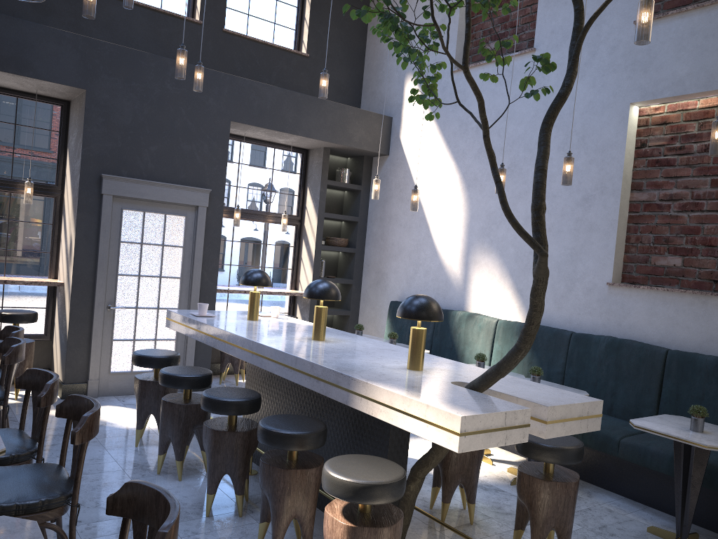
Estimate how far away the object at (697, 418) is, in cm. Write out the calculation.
Edges: (698, 404), (698, 432)
Physical size ≈ 17.5 cm
Apparent size = 432 − 404 = 28 px
Focal length ≈ 620 px
Depth = focal length × physical size ÷ apparent size = 620 × 17.5 ÷ 28 = 387.5 cm
